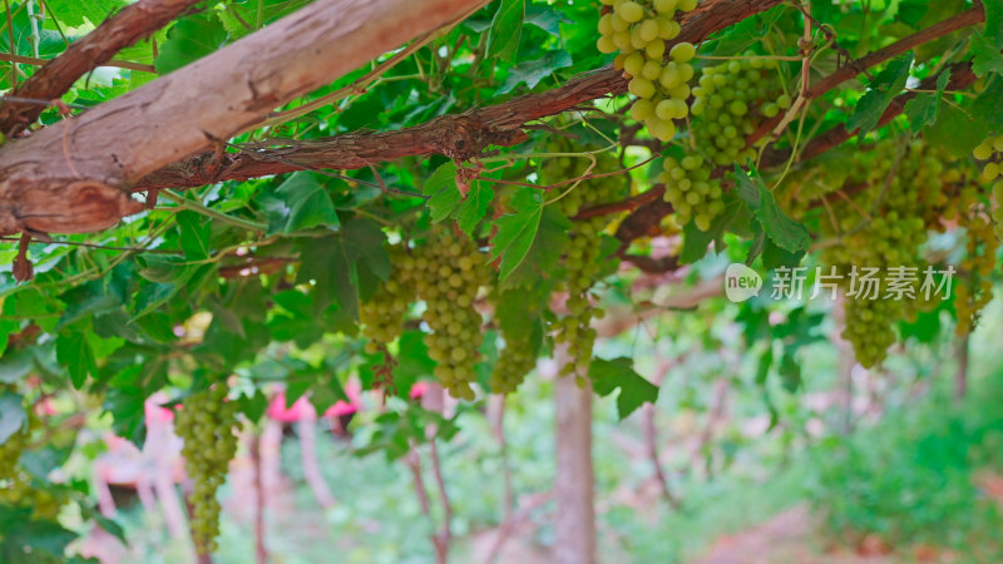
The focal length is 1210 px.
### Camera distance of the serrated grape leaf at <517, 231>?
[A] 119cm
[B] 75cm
A

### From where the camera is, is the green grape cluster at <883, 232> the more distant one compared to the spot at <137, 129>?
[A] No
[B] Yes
B

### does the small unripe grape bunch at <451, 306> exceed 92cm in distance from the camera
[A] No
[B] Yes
B

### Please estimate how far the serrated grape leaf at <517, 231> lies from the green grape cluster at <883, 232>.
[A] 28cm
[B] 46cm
B

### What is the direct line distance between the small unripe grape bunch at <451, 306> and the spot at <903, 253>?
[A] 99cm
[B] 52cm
B

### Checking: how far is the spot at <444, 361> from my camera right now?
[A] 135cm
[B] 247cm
A

